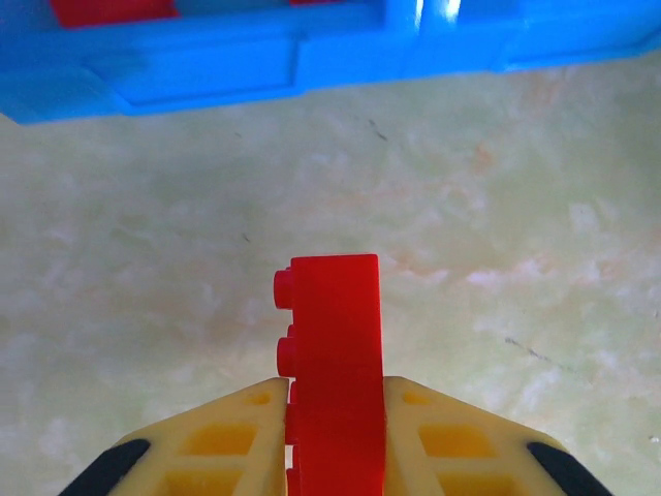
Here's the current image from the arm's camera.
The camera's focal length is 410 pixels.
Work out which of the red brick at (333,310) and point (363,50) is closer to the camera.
The red brick at (333,310).
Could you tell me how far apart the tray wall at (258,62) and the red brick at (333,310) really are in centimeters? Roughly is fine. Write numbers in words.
Eleven centimetres.
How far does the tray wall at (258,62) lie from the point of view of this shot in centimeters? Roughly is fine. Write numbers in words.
Fifteen centimetres.
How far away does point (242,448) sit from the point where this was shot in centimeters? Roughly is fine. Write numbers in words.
Seven centimetres.
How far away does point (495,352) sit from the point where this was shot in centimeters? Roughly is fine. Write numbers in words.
Eighteen centimetres.
